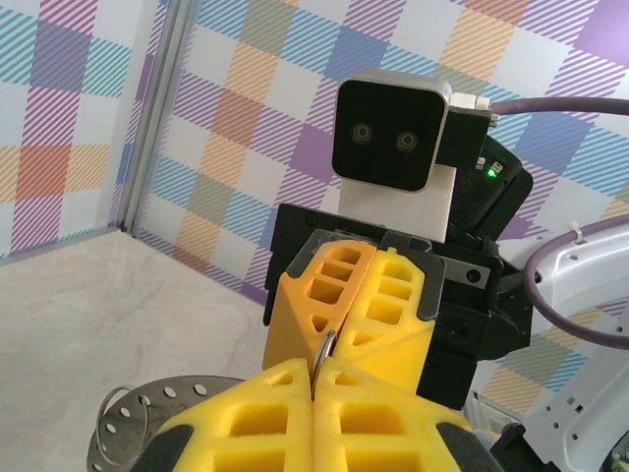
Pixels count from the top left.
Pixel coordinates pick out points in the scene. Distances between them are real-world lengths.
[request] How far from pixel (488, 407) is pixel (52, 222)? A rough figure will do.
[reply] They're about 86 cm apart.
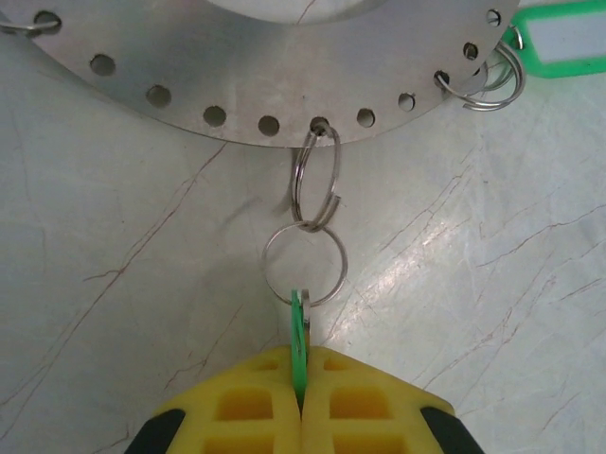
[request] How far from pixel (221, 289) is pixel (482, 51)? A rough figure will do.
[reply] They're about 9 cm apart.
